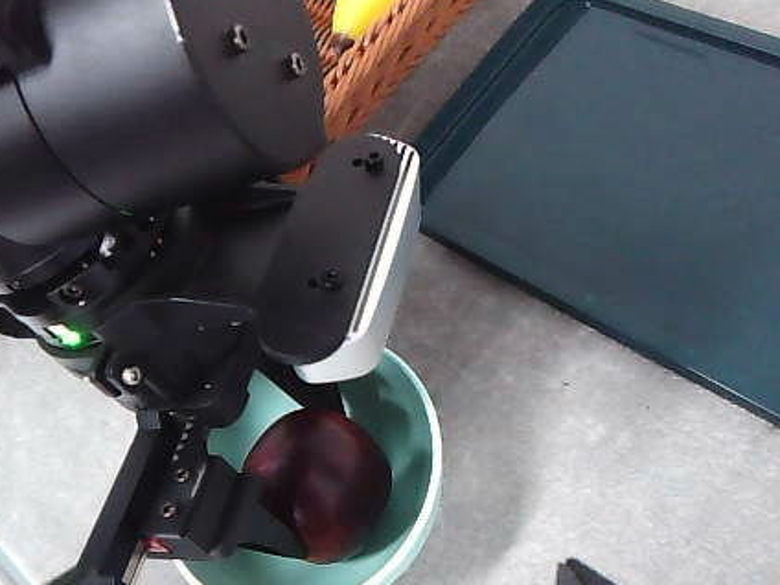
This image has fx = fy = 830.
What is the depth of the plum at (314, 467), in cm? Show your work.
True size ≈ 5.3 cm
Edges: (277, 421), (367, 532)
Size in the image = √((367 − 277)² + (532 − 421)²) = 143 px
Distance from the camera = focal length × true size ÷ size in the image = 830 × 5.3 ÷ 143 = 30.8 cm
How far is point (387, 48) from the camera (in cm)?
39.5
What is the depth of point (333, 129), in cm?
41.9
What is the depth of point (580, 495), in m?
0.34
